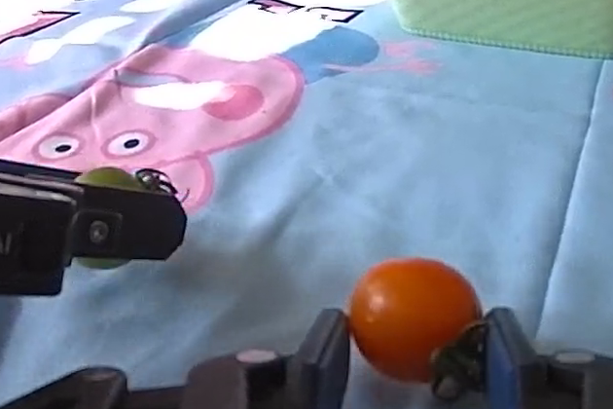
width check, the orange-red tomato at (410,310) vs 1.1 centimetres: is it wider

Yes

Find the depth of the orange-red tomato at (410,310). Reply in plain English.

The camera is separated from the orange-red tomato at (410,310) by 13.9 centimetres.

